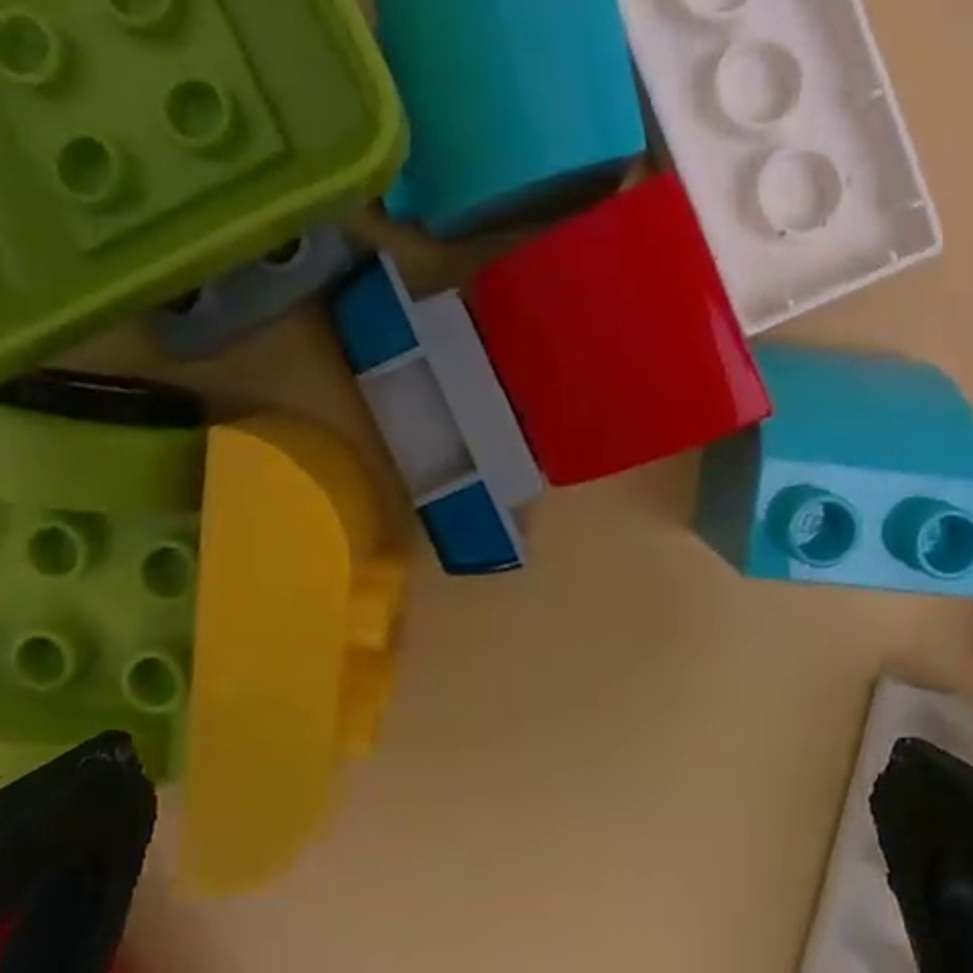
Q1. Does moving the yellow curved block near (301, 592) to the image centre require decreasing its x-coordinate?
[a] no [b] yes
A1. a

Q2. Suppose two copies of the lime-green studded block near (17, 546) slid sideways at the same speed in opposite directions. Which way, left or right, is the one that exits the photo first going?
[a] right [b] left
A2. b

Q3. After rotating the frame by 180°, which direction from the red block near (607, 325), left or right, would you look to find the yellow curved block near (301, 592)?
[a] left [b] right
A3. b

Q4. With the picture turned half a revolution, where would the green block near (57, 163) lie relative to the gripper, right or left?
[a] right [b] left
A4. a

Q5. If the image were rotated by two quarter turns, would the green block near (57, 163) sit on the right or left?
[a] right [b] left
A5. a

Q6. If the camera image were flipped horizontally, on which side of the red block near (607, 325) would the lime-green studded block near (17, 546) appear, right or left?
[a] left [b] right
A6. b

